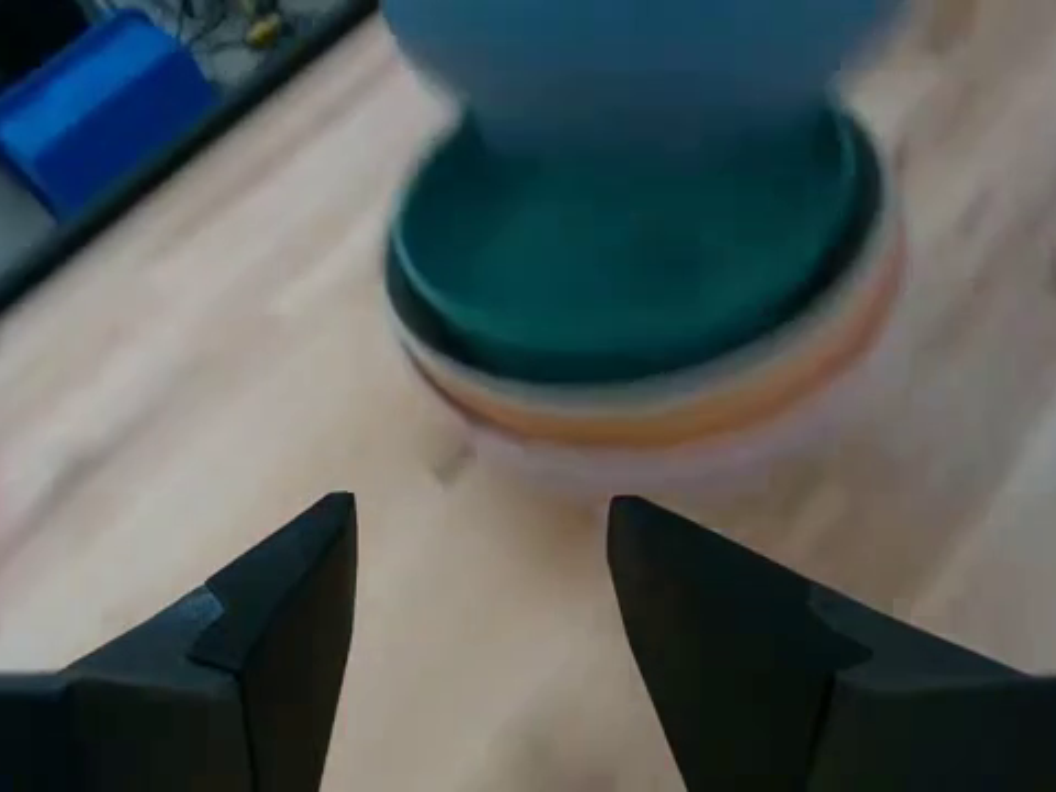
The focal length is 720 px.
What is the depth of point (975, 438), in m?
0.28
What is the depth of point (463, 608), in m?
0.30
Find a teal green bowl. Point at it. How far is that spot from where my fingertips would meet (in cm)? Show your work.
Where the fingertips would meet: at (490, 528), depth: about 11.0 cm
Teal green bowl: at (601, 271), depth: about 24.2 cm
Ahead = object depth - fingertip depth = 24.2 - 11.0 = 13.2 cm
Right of the fingertips: about 5.0 cm
Down from the fingertips: about -6.4 cm
Distance = sqrt(ahead^2 + right^2 + down^2) = sqrt(13.2^2 + 5.0^2 + (-6.4)^2) = 15.5 cm
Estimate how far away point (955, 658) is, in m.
0.06
